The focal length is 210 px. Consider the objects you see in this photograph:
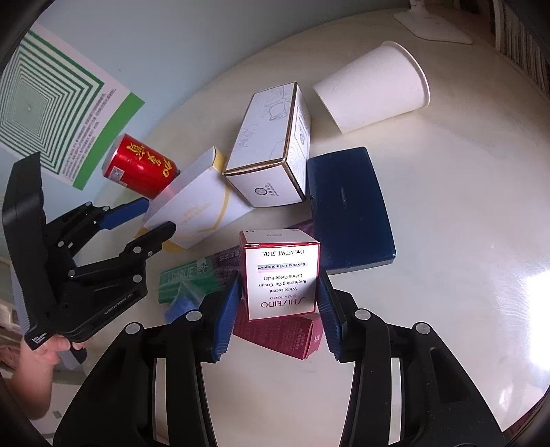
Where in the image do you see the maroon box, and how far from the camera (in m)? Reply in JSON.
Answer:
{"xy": [285, 334], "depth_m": 0.120}

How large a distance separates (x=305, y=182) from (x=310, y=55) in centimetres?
25.5

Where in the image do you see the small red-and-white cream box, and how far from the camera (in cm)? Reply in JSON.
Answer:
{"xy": [281, 272], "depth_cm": 9.8}

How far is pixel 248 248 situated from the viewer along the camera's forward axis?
93 millimetres

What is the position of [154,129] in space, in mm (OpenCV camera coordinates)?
(-328, -254, 451)

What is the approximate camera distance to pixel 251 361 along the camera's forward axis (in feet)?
0.501

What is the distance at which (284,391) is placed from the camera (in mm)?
131

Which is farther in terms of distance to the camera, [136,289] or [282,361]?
[282,361]

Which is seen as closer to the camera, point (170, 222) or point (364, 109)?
point (364, 109)

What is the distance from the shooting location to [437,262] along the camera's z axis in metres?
0.114

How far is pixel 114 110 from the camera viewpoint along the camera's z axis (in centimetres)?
35.7

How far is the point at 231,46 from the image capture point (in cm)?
32.0

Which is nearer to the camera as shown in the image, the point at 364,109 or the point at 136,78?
the point at 364,109

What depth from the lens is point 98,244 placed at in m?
0.436

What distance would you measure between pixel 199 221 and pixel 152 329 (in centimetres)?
13.6

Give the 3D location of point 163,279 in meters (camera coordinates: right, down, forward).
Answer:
(-0.144, 0.069, 0.231)

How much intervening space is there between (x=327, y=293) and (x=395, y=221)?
8.5cm

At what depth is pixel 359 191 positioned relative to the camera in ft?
0.442

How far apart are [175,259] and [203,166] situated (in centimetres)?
13.7
